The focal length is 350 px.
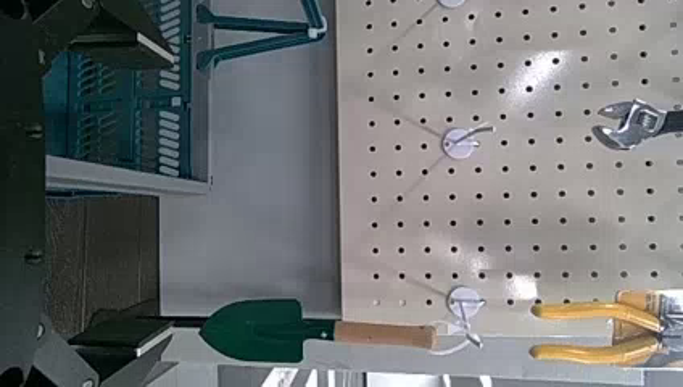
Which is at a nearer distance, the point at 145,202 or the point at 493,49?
the point at 493,49

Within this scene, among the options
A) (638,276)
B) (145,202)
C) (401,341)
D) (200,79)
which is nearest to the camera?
(401,341)

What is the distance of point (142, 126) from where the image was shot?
33.7cm

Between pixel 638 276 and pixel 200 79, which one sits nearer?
pixel 200 79

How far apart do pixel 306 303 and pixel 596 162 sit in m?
0.367

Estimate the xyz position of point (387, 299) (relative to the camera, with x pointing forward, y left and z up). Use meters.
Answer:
(0.390, -0.050, -0.116)

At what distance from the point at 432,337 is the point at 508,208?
170mm

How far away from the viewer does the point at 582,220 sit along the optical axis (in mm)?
367

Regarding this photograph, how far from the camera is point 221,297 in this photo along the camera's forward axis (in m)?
0.459

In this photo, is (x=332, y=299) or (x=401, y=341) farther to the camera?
(x=332, y=299)

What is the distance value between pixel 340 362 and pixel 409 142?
27.5cm

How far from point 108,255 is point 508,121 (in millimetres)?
473

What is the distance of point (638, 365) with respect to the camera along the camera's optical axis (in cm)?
29.3

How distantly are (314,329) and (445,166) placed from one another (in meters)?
0.219

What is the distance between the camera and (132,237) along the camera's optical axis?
436 mm

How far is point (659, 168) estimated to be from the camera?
1.179 ft

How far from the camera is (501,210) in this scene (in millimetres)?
378

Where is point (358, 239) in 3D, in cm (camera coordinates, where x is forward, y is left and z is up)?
(39.7, -1.7, -5.0)

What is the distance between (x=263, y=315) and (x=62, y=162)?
20.2 centimetres

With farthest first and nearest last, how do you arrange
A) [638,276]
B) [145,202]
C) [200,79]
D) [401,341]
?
[145,202]
[638,276]
[200,79]
[401,341]

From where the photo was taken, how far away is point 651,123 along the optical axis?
277 millimetres

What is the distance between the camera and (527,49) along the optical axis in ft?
1.245

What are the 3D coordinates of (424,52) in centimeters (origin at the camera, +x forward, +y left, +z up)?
(39.4, -9.2, 16.3)
